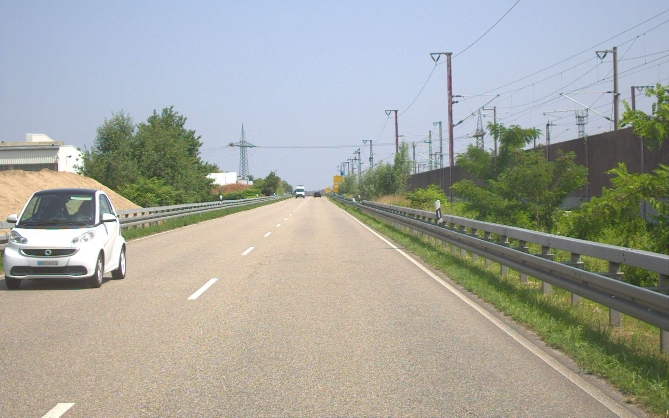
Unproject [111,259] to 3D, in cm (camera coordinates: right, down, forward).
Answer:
(-361, 89, 1950)

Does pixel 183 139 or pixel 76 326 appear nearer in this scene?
pixel 76 326

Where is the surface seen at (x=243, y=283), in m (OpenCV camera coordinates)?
(-1.42, 1.24, 19.12)

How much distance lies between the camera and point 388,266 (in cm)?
2361

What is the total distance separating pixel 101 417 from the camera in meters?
7.90

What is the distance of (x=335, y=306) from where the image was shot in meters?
15.6

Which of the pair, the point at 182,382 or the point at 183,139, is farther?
the point at 183,139

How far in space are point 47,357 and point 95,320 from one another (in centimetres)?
299

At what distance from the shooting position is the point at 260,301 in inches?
638

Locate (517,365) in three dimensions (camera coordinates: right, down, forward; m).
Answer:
(1.64, 1.41, 10.57)

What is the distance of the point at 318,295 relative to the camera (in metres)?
17.2

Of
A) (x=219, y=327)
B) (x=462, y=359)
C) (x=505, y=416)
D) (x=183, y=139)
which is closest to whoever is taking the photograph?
(x=505, y=416)

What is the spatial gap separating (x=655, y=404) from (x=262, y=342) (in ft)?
15.2

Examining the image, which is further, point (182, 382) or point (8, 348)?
point (8, 348)

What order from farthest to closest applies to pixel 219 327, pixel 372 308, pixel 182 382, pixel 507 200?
pixel 507 200
pixel 372 308
pixel 219 327
pixel 182 382

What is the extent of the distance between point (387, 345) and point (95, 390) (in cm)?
367

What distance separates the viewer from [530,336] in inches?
496

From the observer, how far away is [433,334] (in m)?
12.6

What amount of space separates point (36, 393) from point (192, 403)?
1.26 m

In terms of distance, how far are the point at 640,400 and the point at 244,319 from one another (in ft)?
20.4

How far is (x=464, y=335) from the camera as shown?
12.6 m

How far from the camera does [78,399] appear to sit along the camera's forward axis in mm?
8614

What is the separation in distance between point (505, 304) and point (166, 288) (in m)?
5.52
